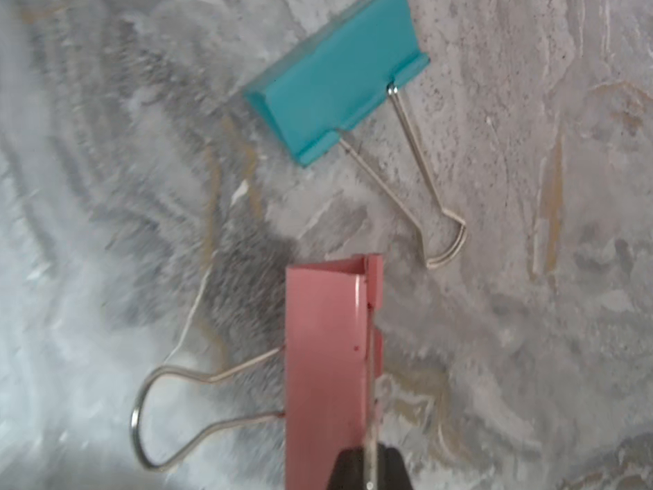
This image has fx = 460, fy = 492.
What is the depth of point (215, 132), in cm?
13.2
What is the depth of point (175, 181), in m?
0.129
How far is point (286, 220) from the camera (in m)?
0.140
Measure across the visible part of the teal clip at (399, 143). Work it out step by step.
True size ≈ 8.0 cm
Edges: (318, 32), (466, 236)
Size in the image = √((466 − 318)² + (236 − 32)²) = 252 px
